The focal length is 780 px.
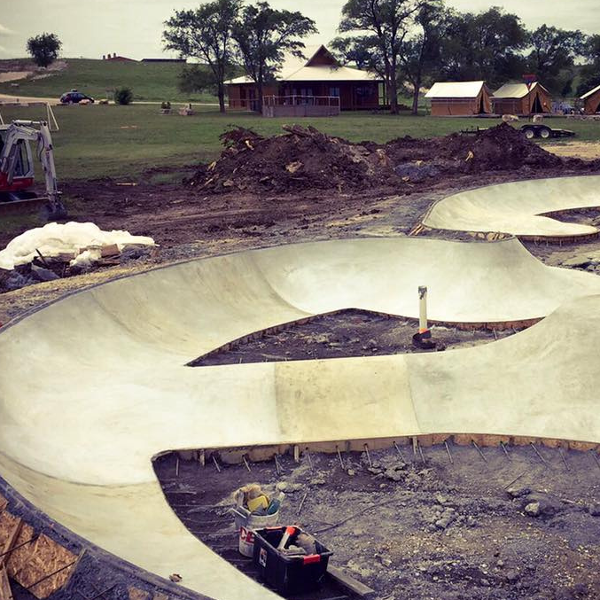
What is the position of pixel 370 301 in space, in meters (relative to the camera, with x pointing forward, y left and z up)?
(16.75, -1.50, -0.03)

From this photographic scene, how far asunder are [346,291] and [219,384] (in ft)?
21.1

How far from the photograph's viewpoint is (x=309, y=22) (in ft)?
216

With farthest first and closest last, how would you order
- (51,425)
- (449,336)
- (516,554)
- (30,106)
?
(30,106), (449,336), (51,425), (516,554)

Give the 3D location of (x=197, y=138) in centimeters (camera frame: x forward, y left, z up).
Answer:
(4446, 580, 913)

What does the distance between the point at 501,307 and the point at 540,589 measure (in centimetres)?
865

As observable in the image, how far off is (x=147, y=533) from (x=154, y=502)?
2.56 feet

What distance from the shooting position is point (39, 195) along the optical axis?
27.4 meters

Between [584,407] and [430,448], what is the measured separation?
2113mm

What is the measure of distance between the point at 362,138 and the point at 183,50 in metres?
26.4

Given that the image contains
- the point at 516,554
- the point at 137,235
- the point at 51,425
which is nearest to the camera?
the point at 516,554

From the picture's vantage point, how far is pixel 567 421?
10172mm

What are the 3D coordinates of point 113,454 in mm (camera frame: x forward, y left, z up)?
(9774, 2255, -1870)

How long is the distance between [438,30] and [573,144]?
34.0 m

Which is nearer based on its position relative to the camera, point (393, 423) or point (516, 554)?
point (516, 554)

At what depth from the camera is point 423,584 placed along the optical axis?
7584mm

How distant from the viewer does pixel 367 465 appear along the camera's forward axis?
1010 centimetres

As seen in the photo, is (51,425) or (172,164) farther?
(172,164)

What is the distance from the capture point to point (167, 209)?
27.9 metres

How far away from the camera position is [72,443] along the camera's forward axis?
9.84m

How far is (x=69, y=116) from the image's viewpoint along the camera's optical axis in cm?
5474

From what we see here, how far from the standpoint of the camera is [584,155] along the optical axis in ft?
129

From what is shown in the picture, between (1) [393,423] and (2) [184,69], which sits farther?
(2) [184,69]
